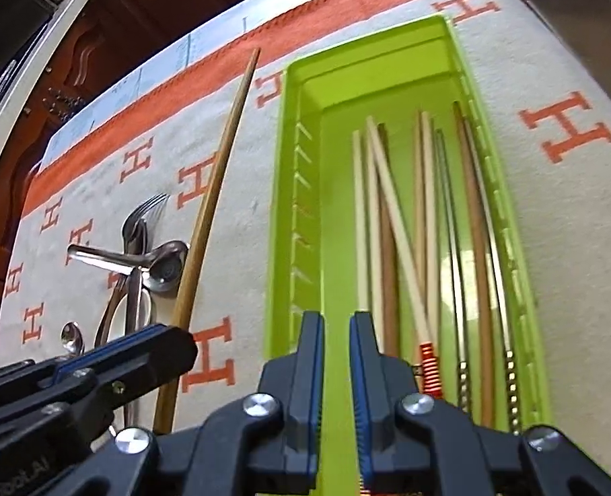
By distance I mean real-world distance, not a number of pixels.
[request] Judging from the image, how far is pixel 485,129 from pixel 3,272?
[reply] 70.9 centimetres
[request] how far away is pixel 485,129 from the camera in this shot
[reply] 17.7 centimetres
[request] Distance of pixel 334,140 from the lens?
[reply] 27.7 centimetres
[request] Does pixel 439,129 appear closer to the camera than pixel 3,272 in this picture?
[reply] yes
